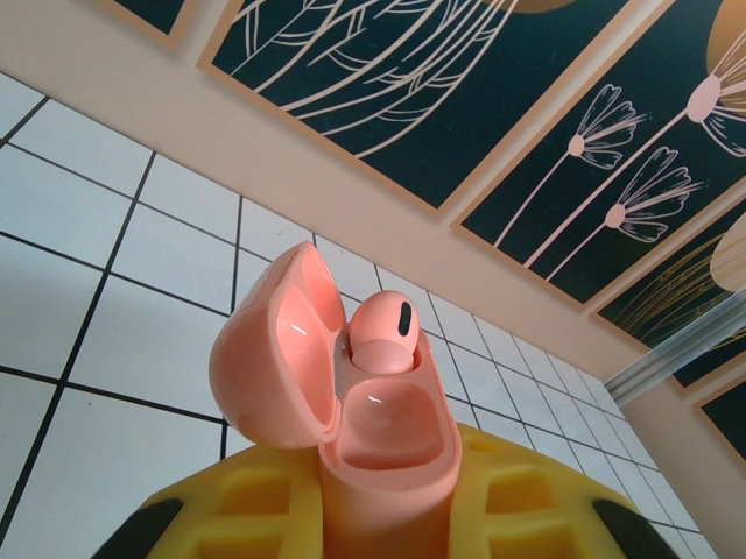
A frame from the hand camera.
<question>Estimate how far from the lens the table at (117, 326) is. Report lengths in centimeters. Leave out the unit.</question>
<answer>30.9</answer>
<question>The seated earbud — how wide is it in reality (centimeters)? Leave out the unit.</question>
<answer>1.3</answer>
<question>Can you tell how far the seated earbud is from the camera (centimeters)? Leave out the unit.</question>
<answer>8.6</answer>
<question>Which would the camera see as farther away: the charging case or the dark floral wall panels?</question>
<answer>dark floral wall panels</answer>
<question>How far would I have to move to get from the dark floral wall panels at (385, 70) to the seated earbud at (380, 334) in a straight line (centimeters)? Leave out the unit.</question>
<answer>44.8</answer>
